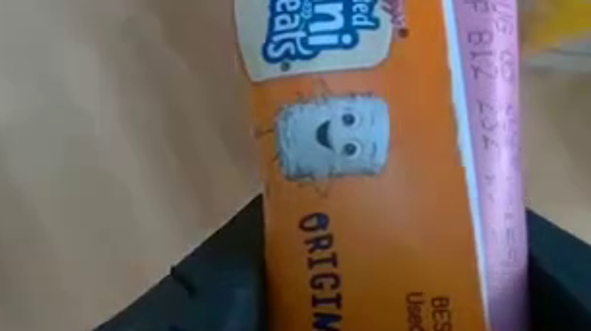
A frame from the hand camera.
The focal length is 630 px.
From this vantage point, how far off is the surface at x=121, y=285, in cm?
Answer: Roughly 27.0 cm.
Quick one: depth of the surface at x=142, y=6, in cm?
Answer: Roughly 27.8 cm.
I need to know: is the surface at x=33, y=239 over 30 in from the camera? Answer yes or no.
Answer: No.
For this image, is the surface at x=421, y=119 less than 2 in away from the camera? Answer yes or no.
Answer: No.
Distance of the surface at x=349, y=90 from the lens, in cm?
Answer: Roughly 7.6 cm.
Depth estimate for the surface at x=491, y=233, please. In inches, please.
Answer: Roughly 3.0 in.
